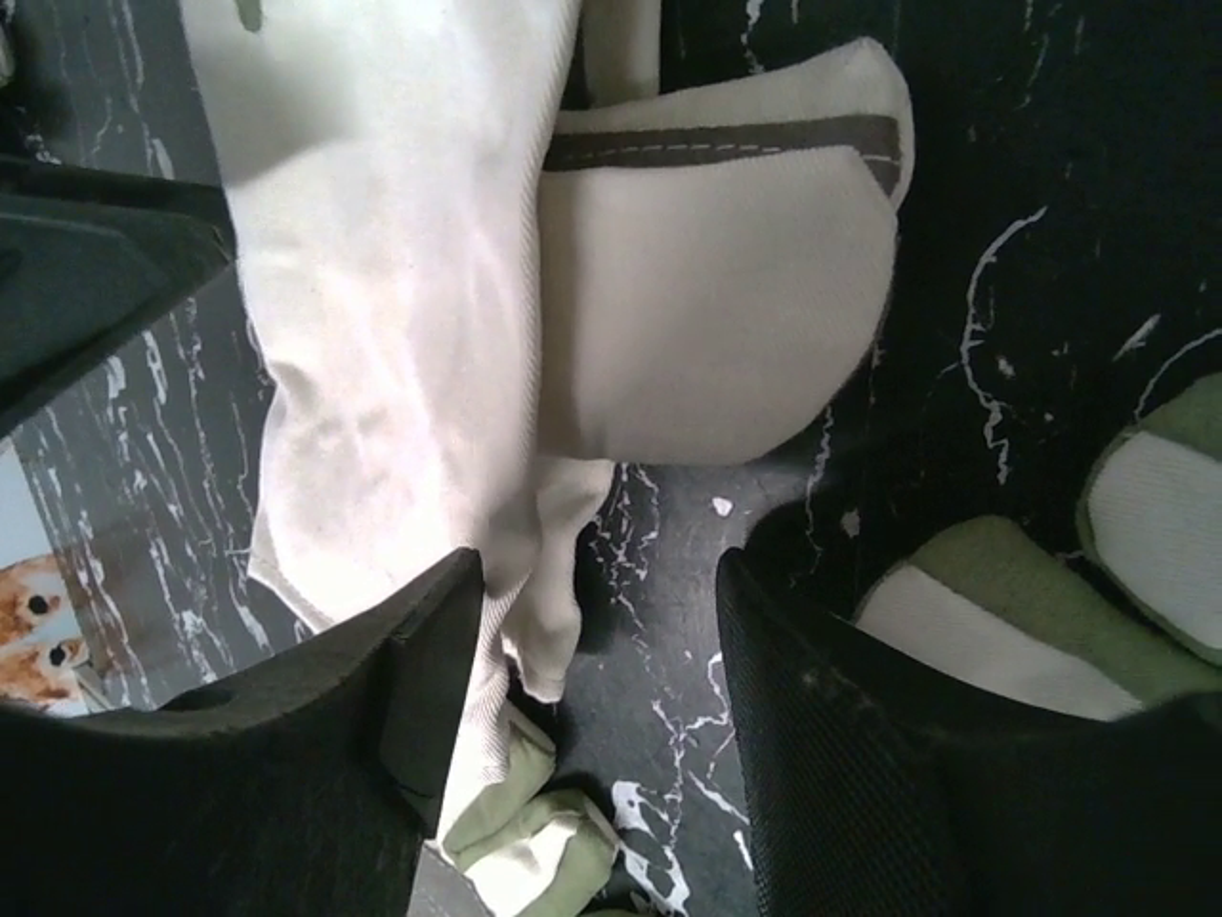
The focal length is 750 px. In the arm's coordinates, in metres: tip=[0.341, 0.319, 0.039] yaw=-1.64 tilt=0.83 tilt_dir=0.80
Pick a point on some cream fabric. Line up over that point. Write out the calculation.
Cream fabric: pixel (1156, 491)
Spot straight below the gripper: (659, 532)
Gap right in the picture ≈ 0.085 m
Gap up in the picture ≈ 0.037 m
Picture right, in the arm's axes = (cos(yaw), sin(yaw)) = (cos(-1.64), sin(-1.64)) = (-0.069, -0.998)
Picture up, in the arm's axes = (-sin(yaw), cos(yaw)) = (0.998, -0.069)
Move = gap right × picture right + gap up × picture up = 0.085 × (-0.069, -0.998) + 0.037 × (0.998, -0.069) = (0.031, -0.087) m
Goal = tip + move = (0.341, 0.319) + (0.031, -0.087) = (0.372, 0.232) m
Length of the move = √(0.031² + (-0.087)²) = 0.092 m
Lined up to begin with (within 0.02 m)? 0.092 ≥ 0.02, so no
